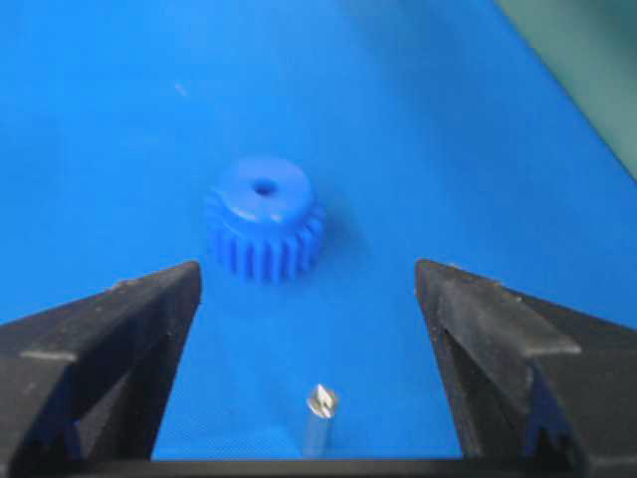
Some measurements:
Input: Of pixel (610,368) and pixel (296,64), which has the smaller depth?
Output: Pixel (610,368).
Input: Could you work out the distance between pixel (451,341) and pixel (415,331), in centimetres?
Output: 20.6 centimetres.
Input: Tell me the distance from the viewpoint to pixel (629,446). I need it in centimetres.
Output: 7.6 centimetres.
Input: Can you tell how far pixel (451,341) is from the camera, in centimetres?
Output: 13.3 centimetres.
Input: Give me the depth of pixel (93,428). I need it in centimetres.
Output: 12.0 centimetres.
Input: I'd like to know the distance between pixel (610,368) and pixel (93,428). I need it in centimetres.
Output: 8.9 centimetres.
